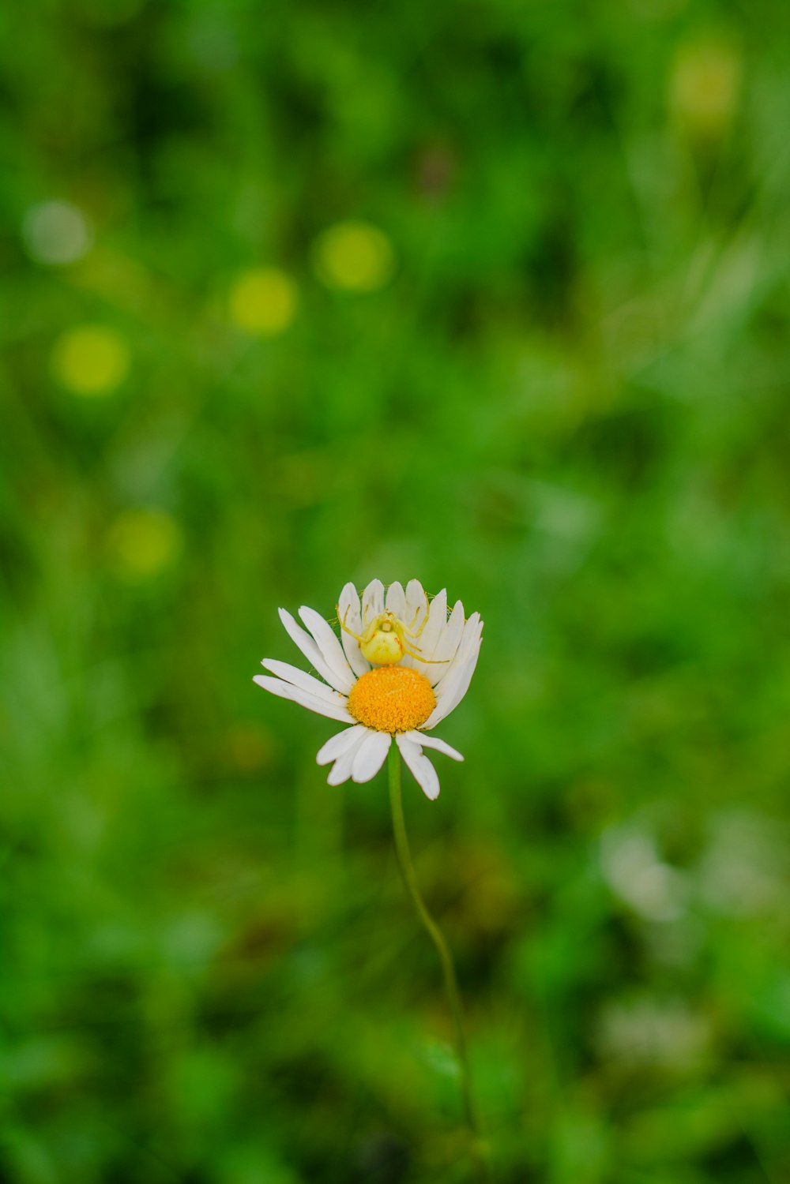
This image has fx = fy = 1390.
In camera coordinates, the white petal at x=457, y=676 has a depth of 21.4 cm.
The crab spider at x=389, y=638 and the white daisy flower at x=381, y=675 sit about 0.6 cm from each other.
The distance from the white petal at x=457, y=676 to the spot at pixel x=427, y=616 is 2.5 cm.
